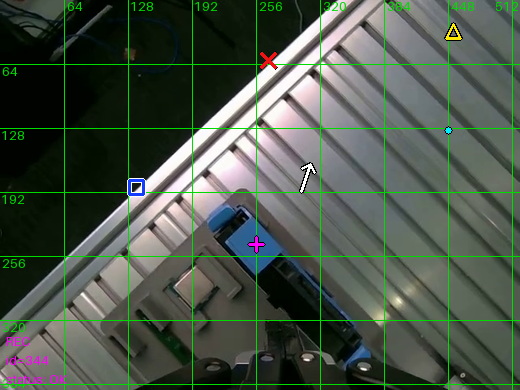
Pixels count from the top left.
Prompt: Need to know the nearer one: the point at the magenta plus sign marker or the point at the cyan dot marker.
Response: the point at the magenta plus sign marker

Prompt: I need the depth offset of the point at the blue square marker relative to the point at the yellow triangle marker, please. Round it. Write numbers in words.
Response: eighty-two centimetres

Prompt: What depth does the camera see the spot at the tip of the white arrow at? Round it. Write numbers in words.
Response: thirty-four centimetres

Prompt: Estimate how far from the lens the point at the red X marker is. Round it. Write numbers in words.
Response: one hundred twenty centimetres

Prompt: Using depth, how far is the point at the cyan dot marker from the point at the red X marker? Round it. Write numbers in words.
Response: ninety-eight centimetres

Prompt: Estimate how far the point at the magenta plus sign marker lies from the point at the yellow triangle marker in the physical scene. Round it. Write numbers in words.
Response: thirty-four centimetres

